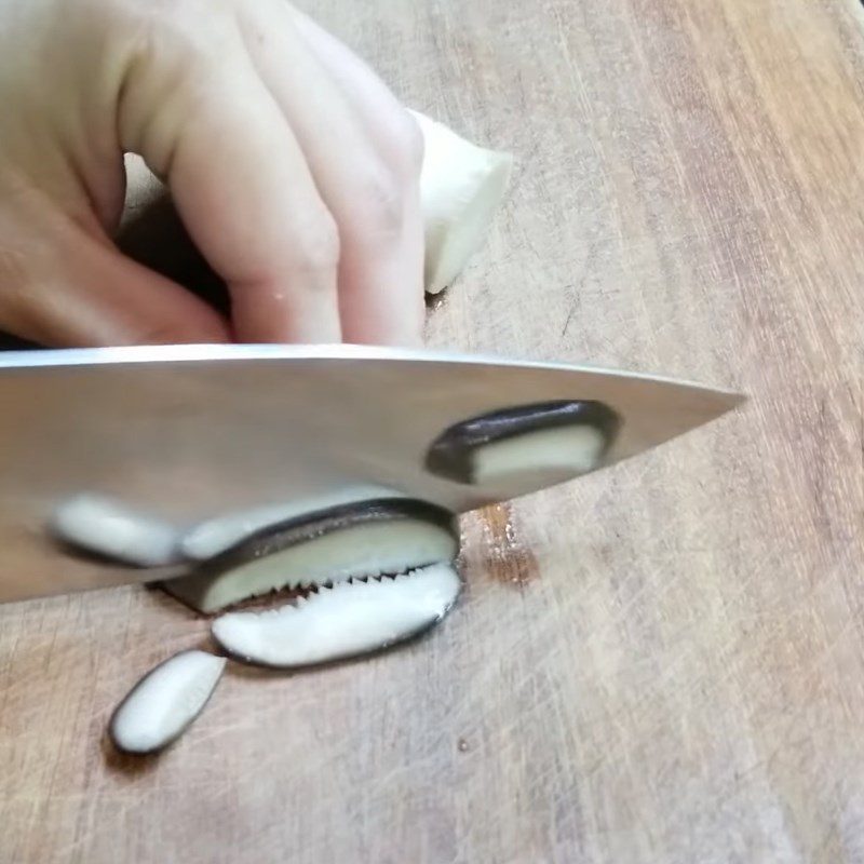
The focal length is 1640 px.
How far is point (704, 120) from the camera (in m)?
0.346
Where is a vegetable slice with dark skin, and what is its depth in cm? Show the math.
Position in the image: (323, 552)
Edge pixels: (165, 589), (455, 520)
Apparent size = √((455 − 165)² + (589 − 520)²) = 298 px
True size ≈ 4.9 cm
Depth = focal length × true size ÷ apparent size = 1640 × 4.9 ÷ 298 = 27.0 cm
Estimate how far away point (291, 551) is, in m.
0.268
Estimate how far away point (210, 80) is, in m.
0.247
